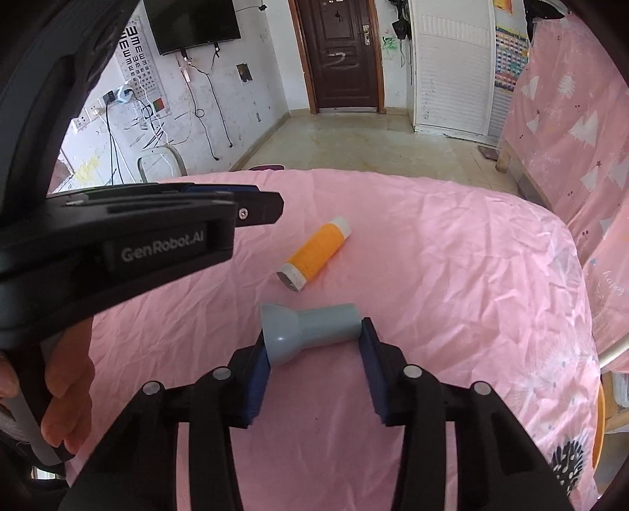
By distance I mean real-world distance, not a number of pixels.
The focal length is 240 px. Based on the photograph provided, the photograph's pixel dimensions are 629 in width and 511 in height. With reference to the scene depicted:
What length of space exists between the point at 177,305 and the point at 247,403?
11.7 cm

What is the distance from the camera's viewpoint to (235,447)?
92 mm

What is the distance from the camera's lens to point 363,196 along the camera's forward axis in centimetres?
19.3

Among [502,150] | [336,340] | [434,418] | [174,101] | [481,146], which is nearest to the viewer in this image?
[434,418]

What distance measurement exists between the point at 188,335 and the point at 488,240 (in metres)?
0.214

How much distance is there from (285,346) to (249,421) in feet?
0.143

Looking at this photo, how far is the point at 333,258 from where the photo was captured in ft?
0.519

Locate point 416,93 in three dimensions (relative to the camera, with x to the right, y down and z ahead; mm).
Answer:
(915, -1579, 1623)

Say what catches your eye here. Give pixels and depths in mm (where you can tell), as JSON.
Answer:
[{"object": "orange seat", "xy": [600, 424]}, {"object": "pink tablecloth", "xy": [452, 275], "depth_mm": 131}]

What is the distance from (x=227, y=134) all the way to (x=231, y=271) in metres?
1.862

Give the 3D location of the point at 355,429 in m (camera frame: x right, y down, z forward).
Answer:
(0.019, 0.074, 0.093)

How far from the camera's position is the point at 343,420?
0.317 ft

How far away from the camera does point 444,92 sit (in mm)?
1511

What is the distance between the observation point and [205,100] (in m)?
1.239

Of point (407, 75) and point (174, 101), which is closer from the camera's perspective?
point (174, 101)

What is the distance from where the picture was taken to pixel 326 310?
11.8cm

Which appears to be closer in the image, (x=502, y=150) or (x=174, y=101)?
(x=174, y=101)

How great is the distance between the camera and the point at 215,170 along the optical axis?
60.17 inches
